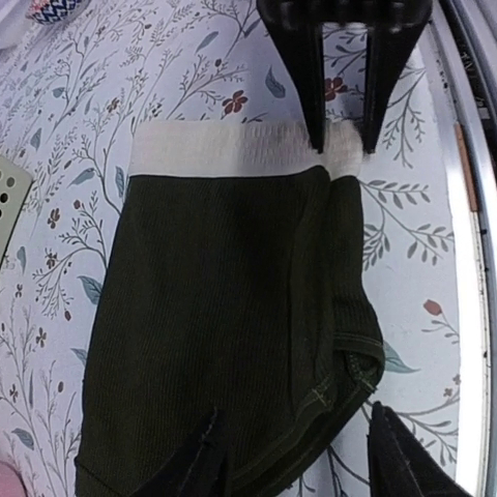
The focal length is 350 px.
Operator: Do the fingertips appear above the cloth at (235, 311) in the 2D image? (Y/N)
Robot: N.
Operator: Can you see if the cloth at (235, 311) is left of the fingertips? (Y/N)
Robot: Y.
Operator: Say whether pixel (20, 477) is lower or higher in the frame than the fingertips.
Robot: Lower.
